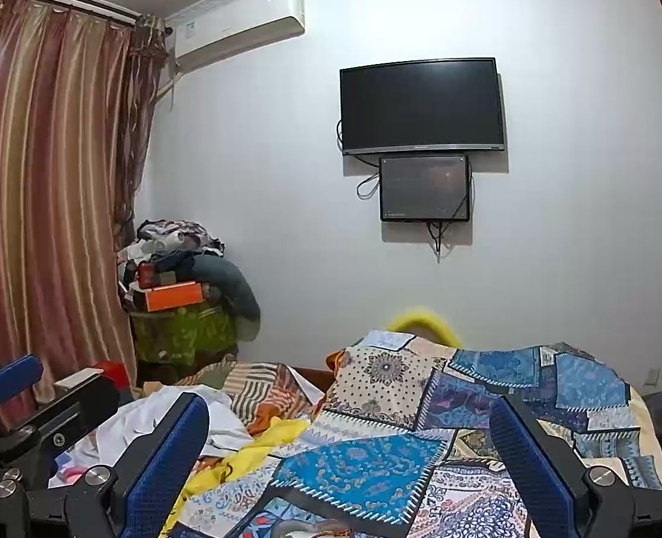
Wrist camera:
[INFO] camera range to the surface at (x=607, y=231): 130.1 centimetres.
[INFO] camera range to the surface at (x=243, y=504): 46.4 centimetres.
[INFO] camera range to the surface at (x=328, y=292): 184.5 centimetres.
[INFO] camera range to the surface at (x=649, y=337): 125.0 centimetres.
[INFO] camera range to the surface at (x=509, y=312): 152.6 centimetres.
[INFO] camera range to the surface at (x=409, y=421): 75.1 centimetres.
